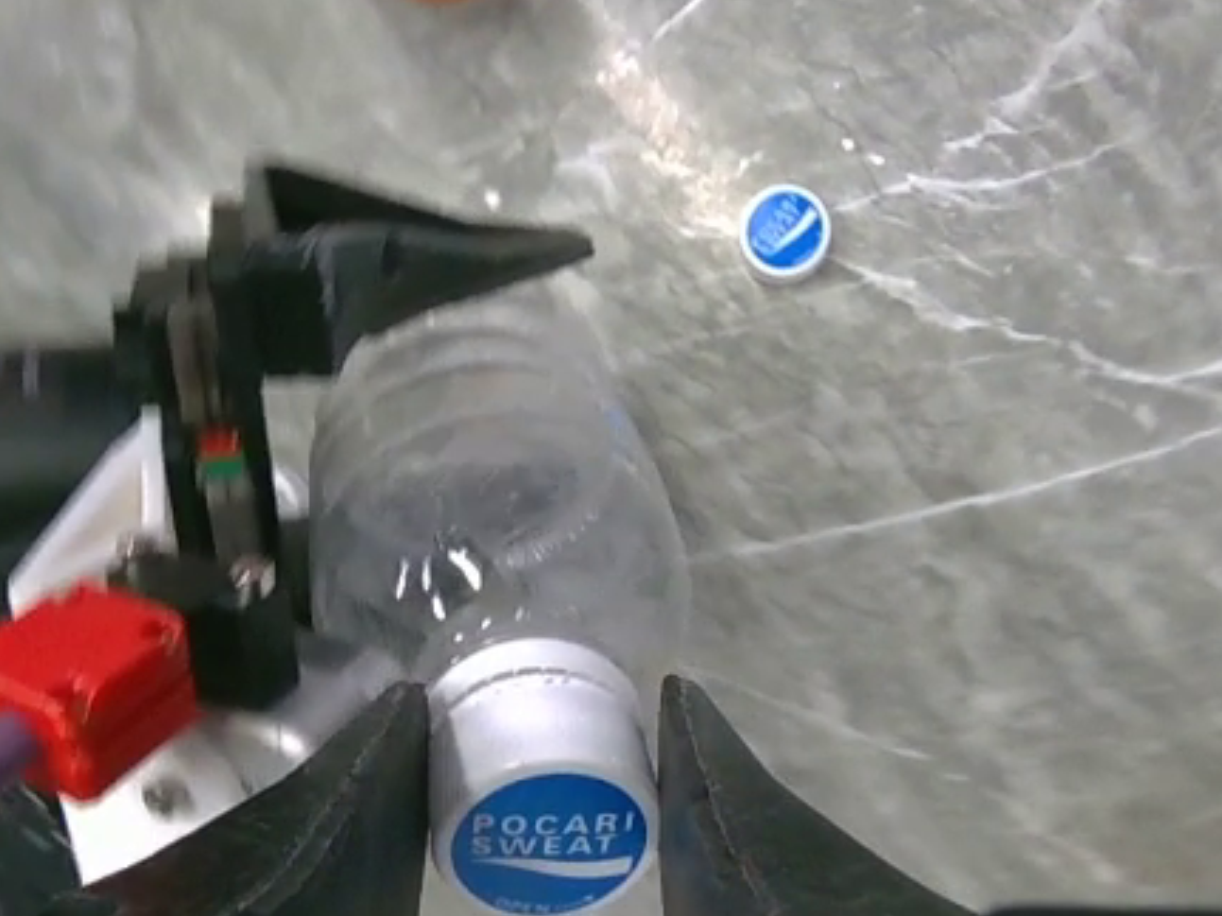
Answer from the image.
Let me know whether the blue-and-white bottle cap at 789,219 exceeds 1.7 cm in width. -> Yes.
closer one? the white cap at 537,772 / the blue-and-white bottle cap at 789,219 -> The white cap.
Distance from the blue-and-white bottle cap at 789,219 to the white cap at 537,772? -> 27.8 cm.
